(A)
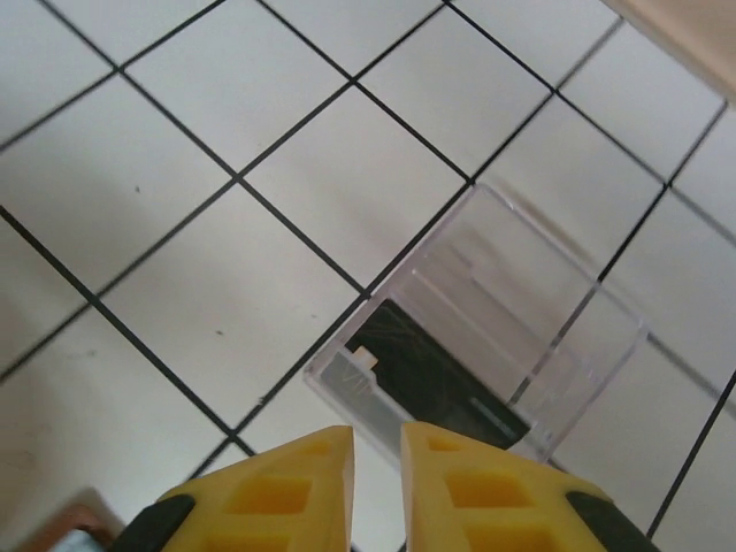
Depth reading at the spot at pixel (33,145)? roughly 25 centimeters
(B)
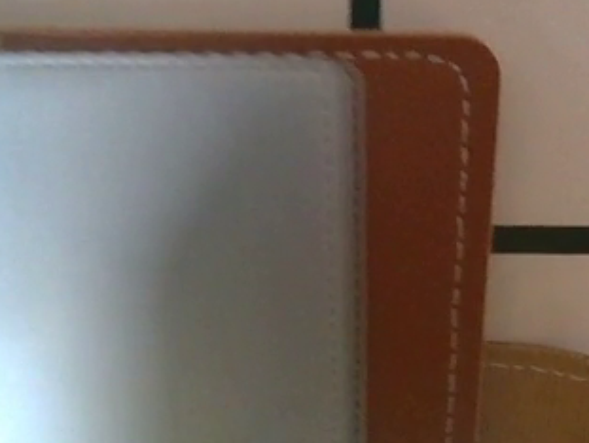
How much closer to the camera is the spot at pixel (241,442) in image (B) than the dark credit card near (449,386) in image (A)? 11 centimeters
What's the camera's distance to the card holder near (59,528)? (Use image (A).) roughly 20 centimeters
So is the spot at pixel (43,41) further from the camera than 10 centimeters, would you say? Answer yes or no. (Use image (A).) yes
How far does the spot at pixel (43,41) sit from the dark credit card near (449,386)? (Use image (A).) roughly 30 centimeters
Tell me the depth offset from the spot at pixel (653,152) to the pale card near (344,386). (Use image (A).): roughly -8 centimeters
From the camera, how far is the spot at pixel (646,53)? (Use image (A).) roughly 34 centimeters
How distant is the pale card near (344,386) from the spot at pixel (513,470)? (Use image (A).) roughly 17 centimeters
